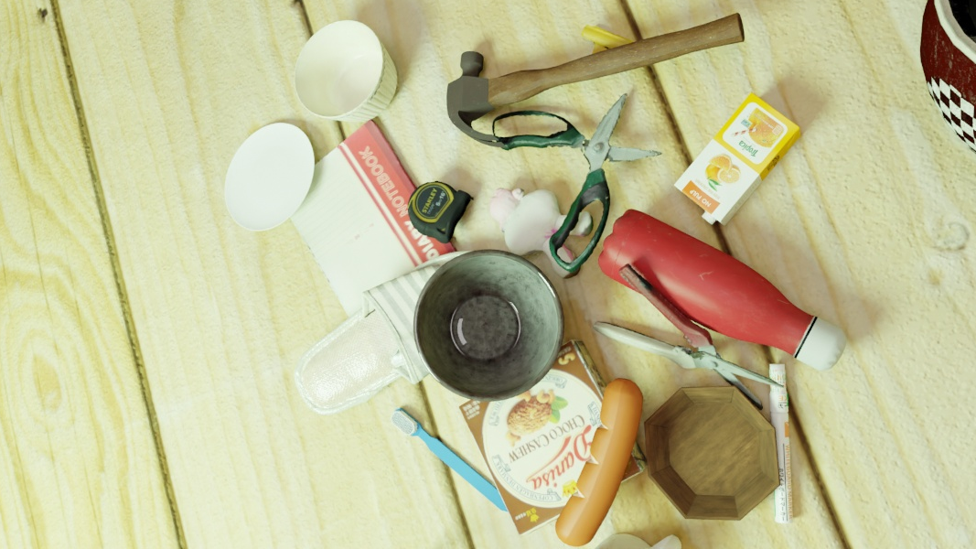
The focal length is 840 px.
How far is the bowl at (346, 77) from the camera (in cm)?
95.9
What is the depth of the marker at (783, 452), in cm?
79.3
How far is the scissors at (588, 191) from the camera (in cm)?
87.1
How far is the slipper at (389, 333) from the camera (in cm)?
90.8
